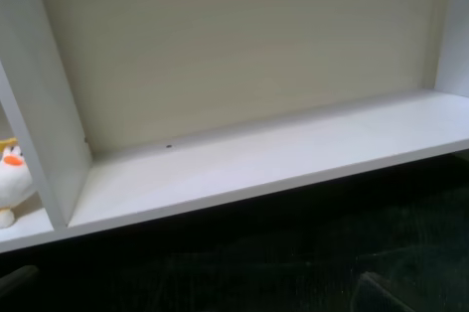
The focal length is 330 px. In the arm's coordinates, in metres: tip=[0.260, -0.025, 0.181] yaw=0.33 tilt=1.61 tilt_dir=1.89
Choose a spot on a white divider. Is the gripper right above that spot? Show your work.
White divider: at (33, 112)
Spot straight below the gripper: below the image
Error right in the image ≈ -0.147 m
Error up in the image ≈ 0.203 m
Image right, in the arm's axes = (cos(yaw), sin(yaw)) = (cos(0.33), sin(0.33)) = (0.946, 0.324)
Image up, in the arm's axes = (-sin(yaw), cos(yaw)) = (-0.324, 0.946)
Move = error right × image right + error up × image up = -0.147 × (0.946, 0.324) + 0.203 × (-0.324, 0.946) = (-0.205, 0.144) m
Target = tip + move = (0.260, -0.025) + (-0.205, 0.144) = (0.055, 0.119) m
Distance to move = √((-0.205)² + 0.144²) = 0.251 m
Lined up (within 0.02 m)? 0.251 ≥ 0.02, so no
